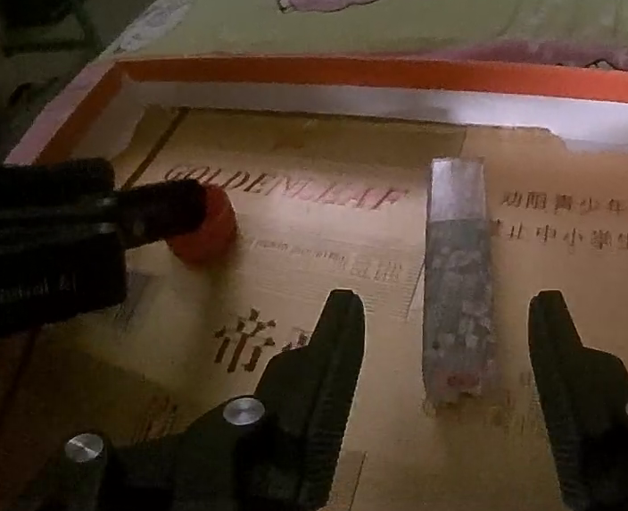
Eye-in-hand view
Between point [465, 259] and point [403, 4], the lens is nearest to point [465, 259].
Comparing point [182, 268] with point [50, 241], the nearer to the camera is point [50, 241].
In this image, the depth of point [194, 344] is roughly 19.0 cm.
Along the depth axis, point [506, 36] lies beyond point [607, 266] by 8.6 cm.
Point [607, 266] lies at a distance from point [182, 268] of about 15.3 cm.
